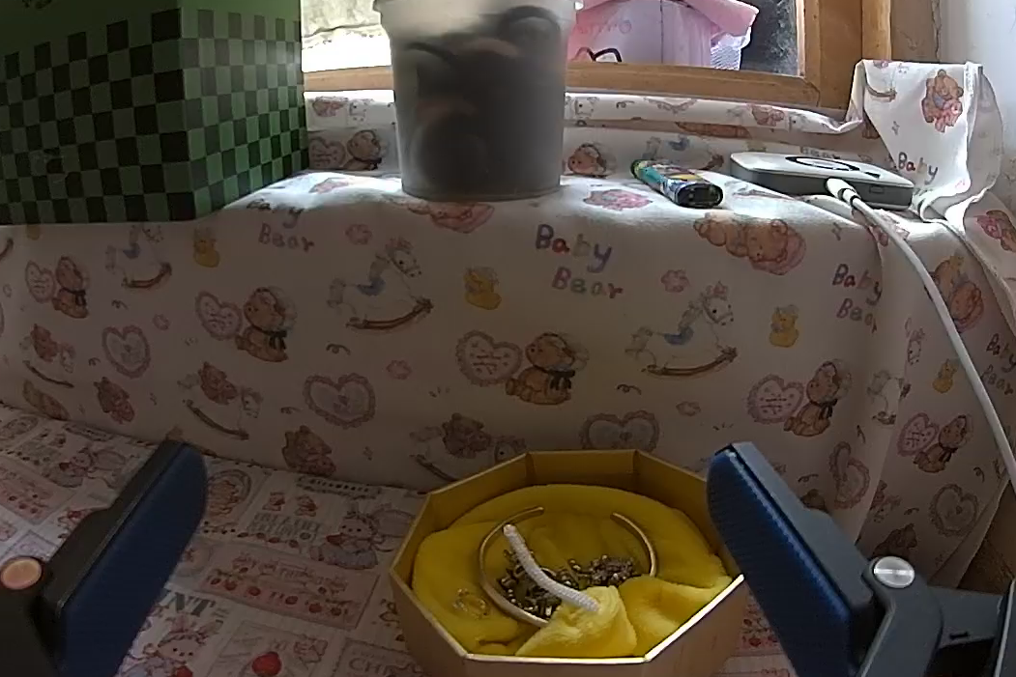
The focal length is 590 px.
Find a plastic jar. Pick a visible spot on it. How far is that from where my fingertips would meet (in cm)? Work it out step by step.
Where the fingertips would meet: at (464, 437), depth ≈ 12.9 cm
Plastic jar: at (476, 30), depth ≈ 23.2 cm
Ahead = object depth − fingertip depth = 23.2 − 12.9 = 10.3 cm
Right of the fingertips ≈ 0.6 cm
Down from the fingertips ≈ -13.8 cm
Distance = √(ahead² + right² + down²) = √(10.3² + 0.6² + (-13.8)²) = 17.2 cm
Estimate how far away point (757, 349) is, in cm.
22.8
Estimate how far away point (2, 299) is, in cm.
30.2
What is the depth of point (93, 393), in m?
0.307
